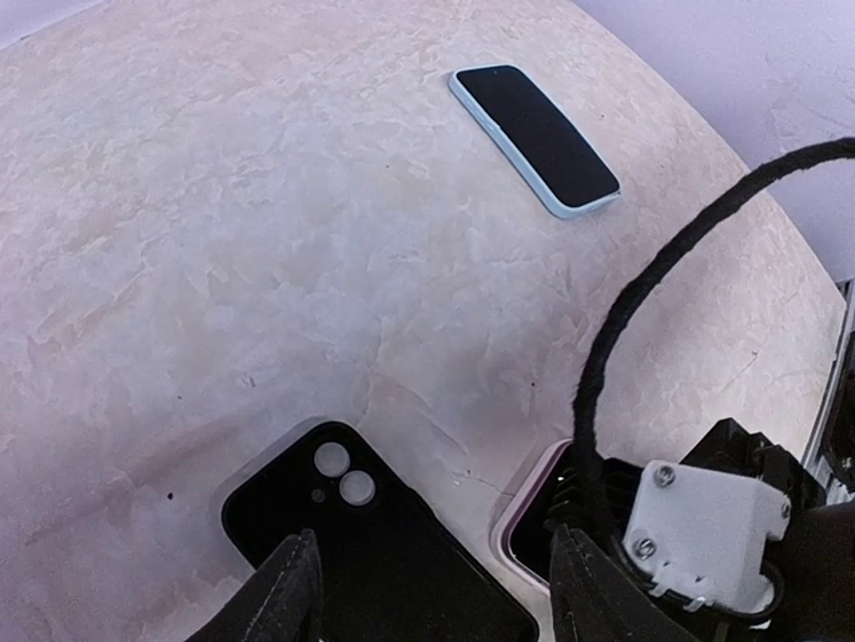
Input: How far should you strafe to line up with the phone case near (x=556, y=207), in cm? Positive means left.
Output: -8.5
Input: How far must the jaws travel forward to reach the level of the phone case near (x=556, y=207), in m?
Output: 0.243
